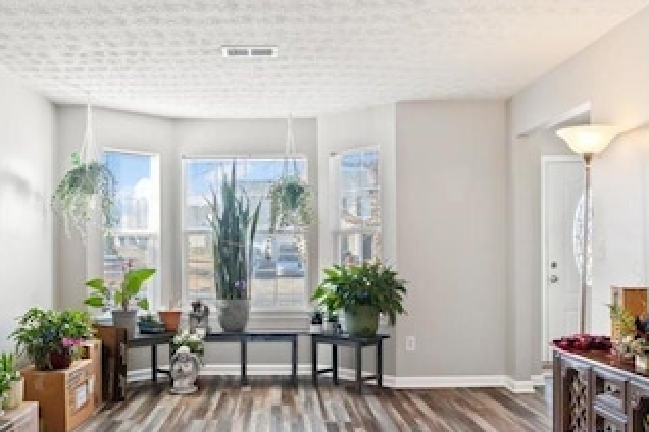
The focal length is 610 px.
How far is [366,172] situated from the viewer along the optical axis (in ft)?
19.6

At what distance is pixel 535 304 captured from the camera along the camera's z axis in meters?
5.61

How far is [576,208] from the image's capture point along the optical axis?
6.21 meters

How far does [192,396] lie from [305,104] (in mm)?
2821

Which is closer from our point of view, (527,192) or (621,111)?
(621,111)

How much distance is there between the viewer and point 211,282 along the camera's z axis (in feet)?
20.0

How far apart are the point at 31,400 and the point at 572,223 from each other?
515 centimetres

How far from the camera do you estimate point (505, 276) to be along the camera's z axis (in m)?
5.58

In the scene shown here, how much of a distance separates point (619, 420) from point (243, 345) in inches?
137

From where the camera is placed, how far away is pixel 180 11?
336 centimetres

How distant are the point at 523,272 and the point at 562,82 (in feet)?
5.49

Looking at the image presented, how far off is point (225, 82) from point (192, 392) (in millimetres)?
2699

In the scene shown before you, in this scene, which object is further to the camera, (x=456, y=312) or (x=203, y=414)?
(x=456, y=312)

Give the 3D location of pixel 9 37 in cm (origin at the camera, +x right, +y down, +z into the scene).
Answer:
(-198, -111, 367)

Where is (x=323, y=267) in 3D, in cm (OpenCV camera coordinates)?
(-3, 53, 607)

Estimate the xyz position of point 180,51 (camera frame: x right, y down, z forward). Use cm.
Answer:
(-97, -109, 402)

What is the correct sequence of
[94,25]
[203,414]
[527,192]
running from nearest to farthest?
[94,25] → [203,414] → [527,192]

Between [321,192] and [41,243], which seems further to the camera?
[321,192]

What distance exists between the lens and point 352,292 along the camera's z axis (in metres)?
5.26

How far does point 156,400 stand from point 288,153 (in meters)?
2.72

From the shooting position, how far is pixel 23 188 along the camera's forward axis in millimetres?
4588

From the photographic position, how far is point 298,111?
5.89 m

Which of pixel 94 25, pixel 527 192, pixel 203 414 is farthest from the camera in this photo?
pixel 527 192
